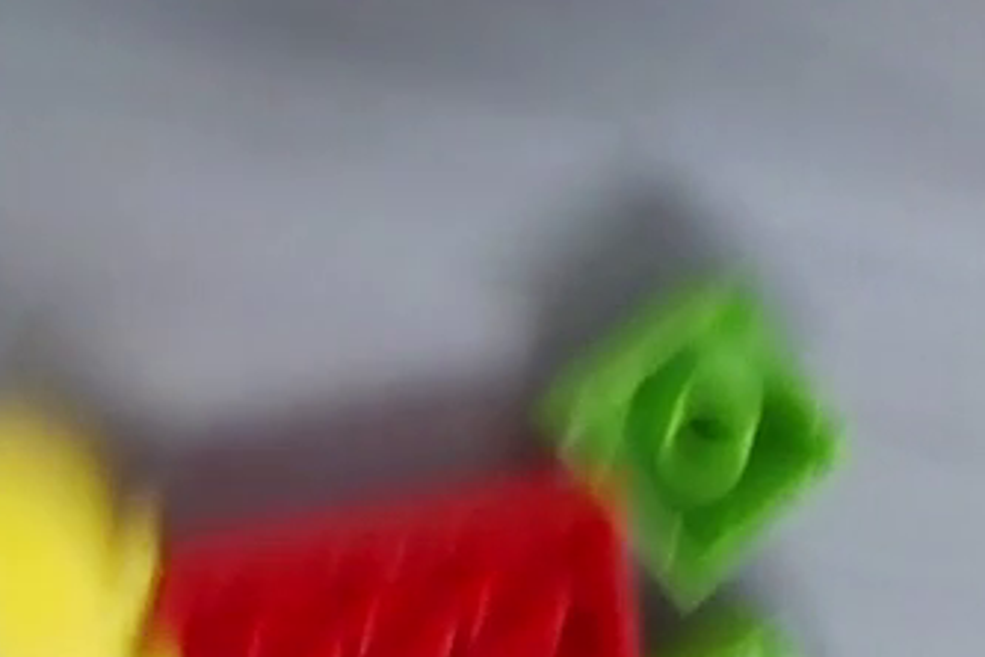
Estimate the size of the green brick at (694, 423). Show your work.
Physical span: about 3.4 cm
Endpoints: (623, 332), (770, 521)
Span in the image = sqrt((770 - 623)^2 + (521 - 332)^2) = 239 px
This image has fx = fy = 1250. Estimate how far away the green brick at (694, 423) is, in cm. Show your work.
Depth = focal length * physical span / span in the image = 1250 * 3.4 / 239 = 17.8 cm
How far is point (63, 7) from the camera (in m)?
0.158
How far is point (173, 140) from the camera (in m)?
0.166
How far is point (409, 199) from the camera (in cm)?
17.5
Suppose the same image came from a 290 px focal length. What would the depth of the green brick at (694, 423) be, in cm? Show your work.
Depth = focal length * physical span / span in the image = 290 * 3.4 / 239 = 4.1 cm
